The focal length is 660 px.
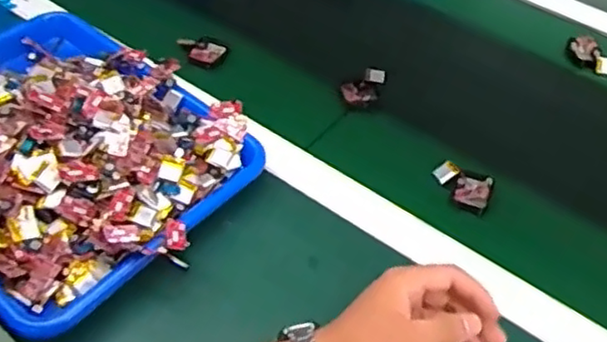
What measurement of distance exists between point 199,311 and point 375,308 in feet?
0.51

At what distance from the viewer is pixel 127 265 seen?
0.52 meters

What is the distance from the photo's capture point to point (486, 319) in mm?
468

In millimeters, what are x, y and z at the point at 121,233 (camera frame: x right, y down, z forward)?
(-139, 47, 519)

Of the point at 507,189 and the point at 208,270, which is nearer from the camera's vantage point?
the point at 208,270

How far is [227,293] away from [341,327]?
0.403 ft

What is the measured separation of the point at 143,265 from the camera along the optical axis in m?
0.53

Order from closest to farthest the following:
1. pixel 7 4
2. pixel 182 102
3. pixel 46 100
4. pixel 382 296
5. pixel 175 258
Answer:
pixel 382 296, pixel 175 258, pixel 46 100, pixel 182 102, pixel 7 4

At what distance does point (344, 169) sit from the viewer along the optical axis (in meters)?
0.64

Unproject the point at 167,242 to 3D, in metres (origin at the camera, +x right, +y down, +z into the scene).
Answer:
(-0.105, 0.055, 0.523)

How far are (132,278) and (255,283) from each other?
9.7 cm

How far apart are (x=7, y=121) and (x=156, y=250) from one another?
16.7cm

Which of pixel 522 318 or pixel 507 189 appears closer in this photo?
pixel 522 318

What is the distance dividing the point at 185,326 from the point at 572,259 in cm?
34.4

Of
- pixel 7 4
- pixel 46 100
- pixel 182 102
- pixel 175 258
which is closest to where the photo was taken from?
pixel 175 258

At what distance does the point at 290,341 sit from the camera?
0.46m

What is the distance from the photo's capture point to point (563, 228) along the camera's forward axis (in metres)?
0.60

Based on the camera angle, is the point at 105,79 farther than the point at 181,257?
Yes

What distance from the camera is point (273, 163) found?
602 millimetres

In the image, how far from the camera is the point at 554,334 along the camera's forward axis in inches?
19.56

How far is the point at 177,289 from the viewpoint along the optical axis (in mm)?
534

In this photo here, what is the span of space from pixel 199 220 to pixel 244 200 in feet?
0.16

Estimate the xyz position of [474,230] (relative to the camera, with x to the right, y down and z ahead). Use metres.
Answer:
(0.158, 0.055, 0.605)
